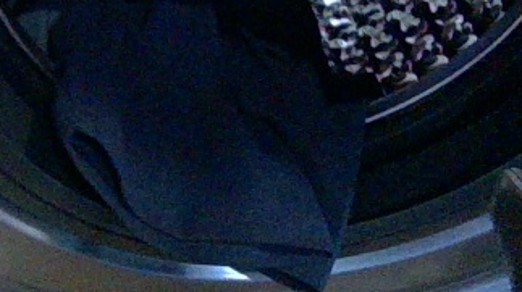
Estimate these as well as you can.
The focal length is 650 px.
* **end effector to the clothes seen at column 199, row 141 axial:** 246 mm.
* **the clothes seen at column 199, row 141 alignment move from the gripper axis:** 11 mm to the right, 174 mm down.
